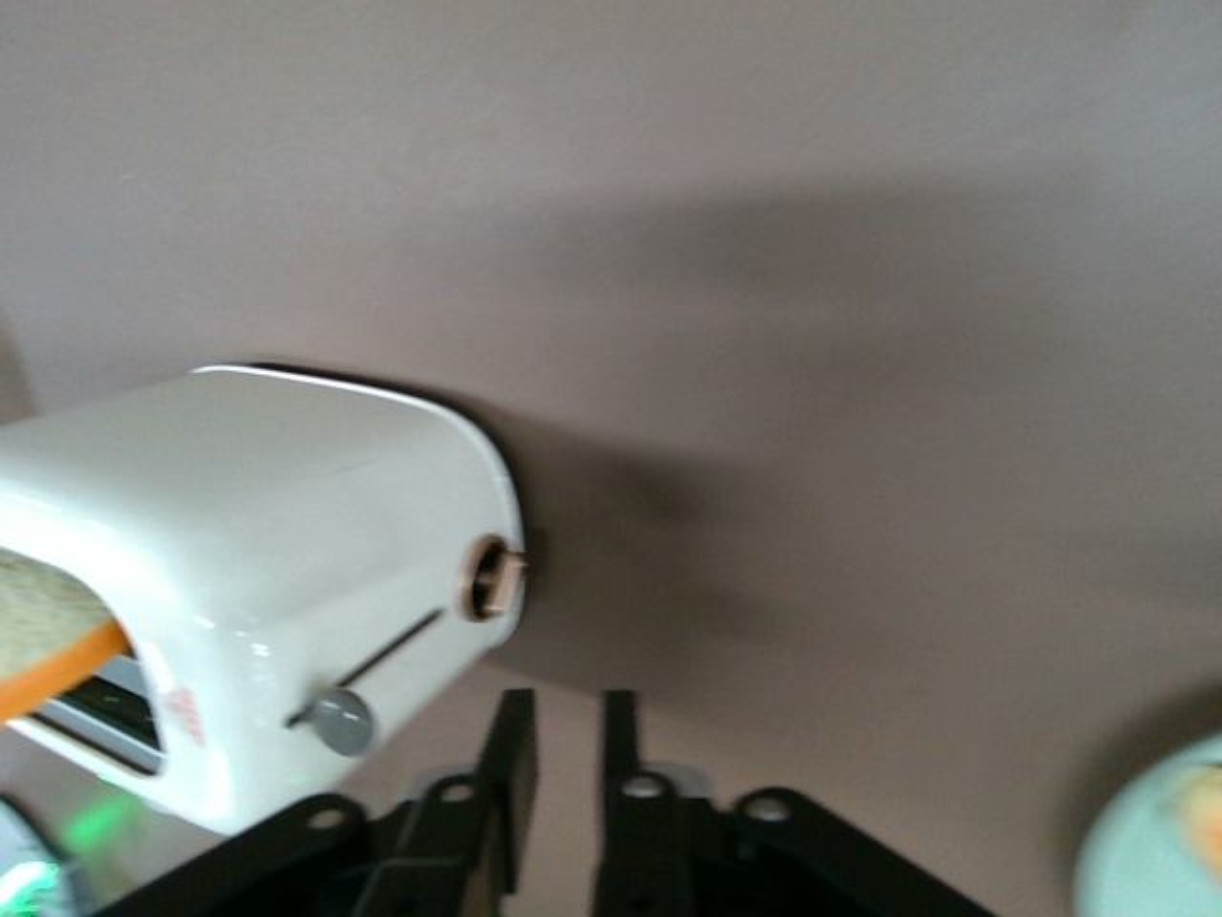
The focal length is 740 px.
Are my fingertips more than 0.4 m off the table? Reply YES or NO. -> NO
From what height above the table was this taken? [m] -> 0.271 m
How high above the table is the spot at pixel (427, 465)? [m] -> 0.052 m
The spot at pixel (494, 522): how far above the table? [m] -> 0.032 m
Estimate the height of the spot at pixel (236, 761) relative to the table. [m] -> 0.158 m
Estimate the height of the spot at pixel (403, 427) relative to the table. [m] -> 0.042 m
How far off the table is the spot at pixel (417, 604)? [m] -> 0.084 m
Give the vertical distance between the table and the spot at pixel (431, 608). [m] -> 0.077 m
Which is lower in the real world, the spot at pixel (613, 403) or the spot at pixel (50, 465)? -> The spot at pixel (613, 403)
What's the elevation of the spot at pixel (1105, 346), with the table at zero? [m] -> 0.000 m
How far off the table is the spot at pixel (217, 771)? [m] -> 0.160 m
